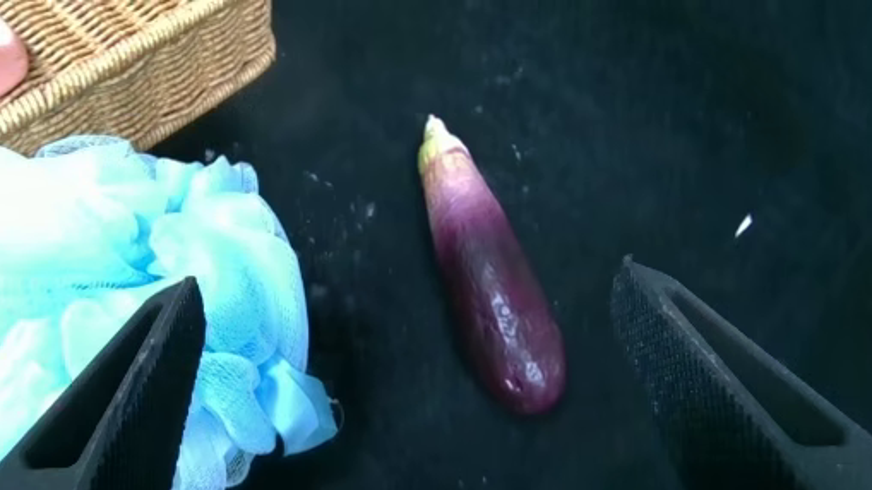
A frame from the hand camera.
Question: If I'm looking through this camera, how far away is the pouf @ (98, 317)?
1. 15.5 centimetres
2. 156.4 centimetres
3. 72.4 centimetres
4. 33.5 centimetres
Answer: 1. 15.5 centimetres

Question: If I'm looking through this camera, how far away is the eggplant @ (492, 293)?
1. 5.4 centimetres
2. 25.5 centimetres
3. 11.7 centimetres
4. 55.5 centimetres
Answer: 2. 25.5 centimetres

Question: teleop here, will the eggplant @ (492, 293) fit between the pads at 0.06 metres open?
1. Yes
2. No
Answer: 1. Yes

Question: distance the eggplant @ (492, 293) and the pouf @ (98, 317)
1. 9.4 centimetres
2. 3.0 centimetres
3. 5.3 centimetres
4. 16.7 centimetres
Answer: 4. 16.7 centimetres

